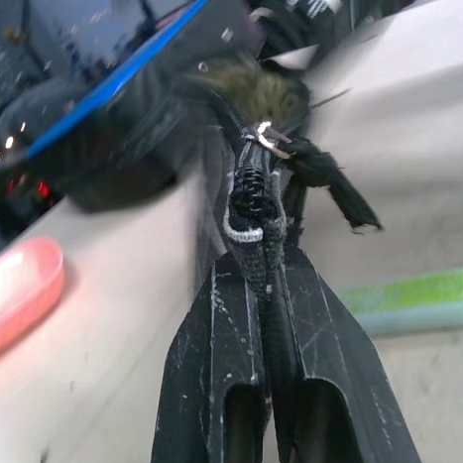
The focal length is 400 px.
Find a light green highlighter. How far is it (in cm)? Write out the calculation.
Position in the image: (458, 297)
Opposite edges: (416, 277), (423, 330)
Size in pixels = sqrt((423 - 416)^2 + (330 - 277)^2) = 53 px
Physical size ≈ 2.3 cm
Depth = focal length * physical size / size in pixels = 400 * 2.3 / 53 = 17.4 cm
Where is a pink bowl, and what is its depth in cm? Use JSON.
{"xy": [13, 292], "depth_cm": 38.7}
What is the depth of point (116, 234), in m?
0.417
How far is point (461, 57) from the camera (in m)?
0.361
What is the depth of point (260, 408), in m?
0.060
